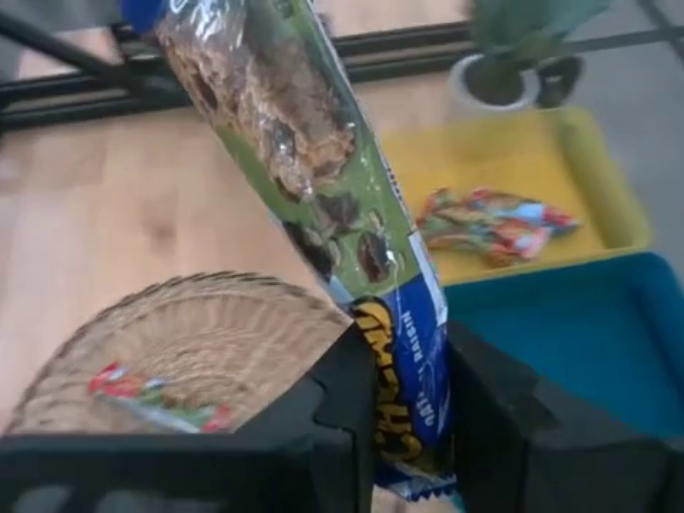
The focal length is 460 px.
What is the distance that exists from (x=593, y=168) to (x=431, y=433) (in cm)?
50.6

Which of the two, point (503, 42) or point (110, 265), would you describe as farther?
point (110, 265)

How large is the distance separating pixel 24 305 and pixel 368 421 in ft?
1.833

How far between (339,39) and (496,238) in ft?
1.222

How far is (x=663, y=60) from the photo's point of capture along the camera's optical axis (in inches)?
71.71

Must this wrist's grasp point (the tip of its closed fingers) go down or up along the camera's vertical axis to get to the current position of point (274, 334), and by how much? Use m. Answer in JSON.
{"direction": "down", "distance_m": 0.062}

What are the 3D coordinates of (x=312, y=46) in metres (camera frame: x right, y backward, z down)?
(-0.005, -0.085, -0.039)

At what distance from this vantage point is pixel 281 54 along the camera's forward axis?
0.084m

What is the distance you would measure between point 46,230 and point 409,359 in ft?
1.923

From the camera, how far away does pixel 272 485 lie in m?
0.034

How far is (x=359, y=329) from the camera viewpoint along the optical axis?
87mm

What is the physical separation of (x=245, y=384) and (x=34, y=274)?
27.9cm

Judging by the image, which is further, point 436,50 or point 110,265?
point 436,50

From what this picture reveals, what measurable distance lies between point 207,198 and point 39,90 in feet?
0.962

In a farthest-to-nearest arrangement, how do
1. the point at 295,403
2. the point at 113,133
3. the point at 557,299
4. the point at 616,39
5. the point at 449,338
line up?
the point at 616,39, the point at 113,133, the point at 557,299, the point at 449,338, the point at 295,403

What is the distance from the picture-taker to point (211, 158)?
0.582 meters

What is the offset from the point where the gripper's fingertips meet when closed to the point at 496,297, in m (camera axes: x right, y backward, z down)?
(0.141, -0.345, 0.023)

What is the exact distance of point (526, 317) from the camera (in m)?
0.471

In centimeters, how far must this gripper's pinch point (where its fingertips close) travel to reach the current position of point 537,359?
39.7

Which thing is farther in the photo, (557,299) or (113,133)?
(113,133)

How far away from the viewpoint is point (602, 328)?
46.1cm

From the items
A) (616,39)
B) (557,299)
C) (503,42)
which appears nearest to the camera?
(503,42)

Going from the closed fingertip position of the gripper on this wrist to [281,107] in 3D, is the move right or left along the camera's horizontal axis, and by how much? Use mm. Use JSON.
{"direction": "left", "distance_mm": 25}

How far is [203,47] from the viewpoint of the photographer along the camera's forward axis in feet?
0.269

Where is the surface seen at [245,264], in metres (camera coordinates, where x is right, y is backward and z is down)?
(-0.107, -0.513, 0.009)

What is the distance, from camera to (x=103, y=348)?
47.4cm

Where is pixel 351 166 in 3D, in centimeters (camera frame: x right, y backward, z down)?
(0.2, -8.5, -1.7)
